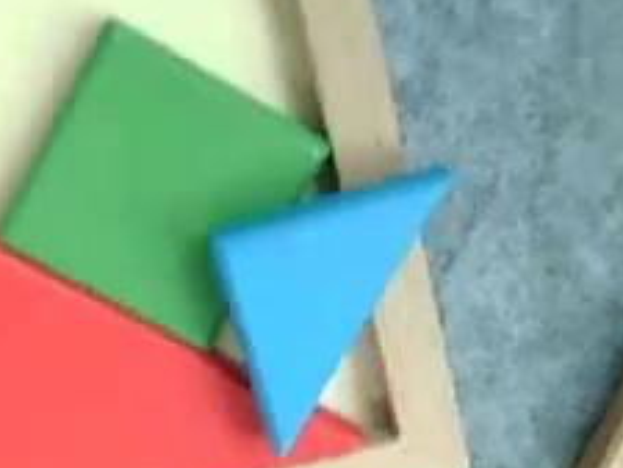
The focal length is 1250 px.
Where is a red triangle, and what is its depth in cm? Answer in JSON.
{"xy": [31, 411], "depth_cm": 18.5}
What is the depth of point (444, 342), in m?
0.18
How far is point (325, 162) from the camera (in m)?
0.18
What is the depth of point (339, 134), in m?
0.17
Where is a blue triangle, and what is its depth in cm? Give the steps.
Location: (308, 267)
Edges: (224, 228), (369, 315)
Apparent size = sqrt((369 - 224)**2 + (315 - 228)**2) = 169 px
True size ~ 2.4 cm
Distance from the camera = focal length * true size / apparent size = 1250 * 2.4 / 169 = 17.8 cm
